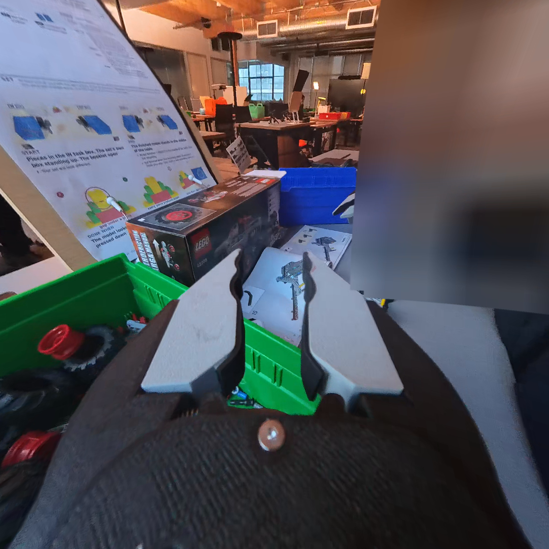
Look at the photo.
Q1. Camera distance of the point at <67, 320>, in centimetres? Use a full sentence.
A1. Looking through the camera, the point at <67, 320> is about 25.4 cm away.

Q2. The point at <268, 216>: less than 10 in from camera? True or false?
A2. false

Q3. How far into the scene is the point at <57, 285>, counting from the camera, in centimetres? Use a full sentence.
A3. Seen from the camera, the point at <57, 285> lies at a depth of 23.9 cm.

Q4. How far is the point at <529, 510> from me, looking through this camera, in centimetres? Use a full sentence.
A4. The point at <529, 510> lies at roughly 18.0 cm from the camera.

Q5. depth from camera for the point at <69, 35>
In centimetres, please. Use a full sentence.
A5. The point at <69, 35> sits 33.0 cm from the camera.

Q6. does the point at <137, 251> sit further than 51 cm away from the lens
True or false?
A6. false

